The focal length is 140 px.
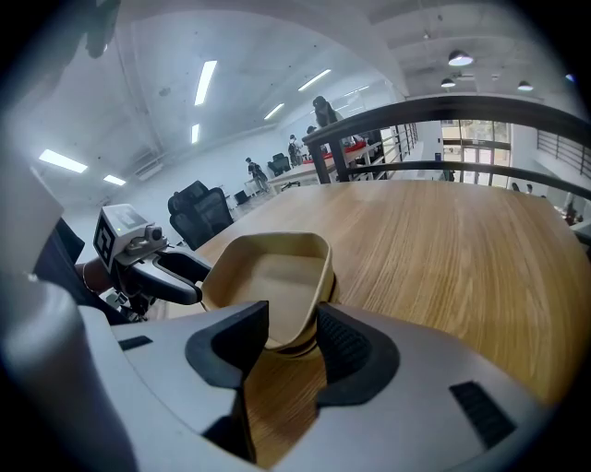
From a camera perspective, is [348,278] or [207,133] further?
[207,133]

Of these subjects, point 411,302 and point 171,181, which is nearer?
point 411,302

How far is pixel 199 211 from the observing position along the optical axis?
3.283ft

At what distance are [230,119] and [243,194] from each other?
9.063ft

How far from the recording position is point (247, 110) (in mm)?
3578

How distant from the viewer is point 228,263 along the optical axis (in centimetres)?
17.2

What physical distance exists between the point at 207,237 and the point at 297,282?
1172 mm

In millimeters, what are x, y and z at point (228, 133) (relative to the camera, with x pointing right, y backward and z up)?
(-2451, -4165, 3640)

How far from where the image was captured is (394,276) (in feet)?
0.564

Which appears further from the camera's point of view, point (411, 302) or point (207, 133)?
point (207, 133)

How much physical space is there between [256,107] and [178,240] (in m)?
5.169

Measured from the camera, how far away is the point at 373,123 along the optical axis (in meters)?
0.408

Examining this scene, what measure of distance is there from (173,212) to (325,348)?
1323 mm

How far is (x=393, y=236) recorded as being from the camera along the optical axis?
9.04 inches

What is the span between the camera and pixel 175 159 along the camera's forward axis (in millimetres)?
3416

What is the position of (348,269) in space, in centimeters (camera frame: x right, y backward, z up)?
(8.7, -21.7, -6.2)

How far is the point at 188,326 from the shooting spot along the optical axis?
0.168ft
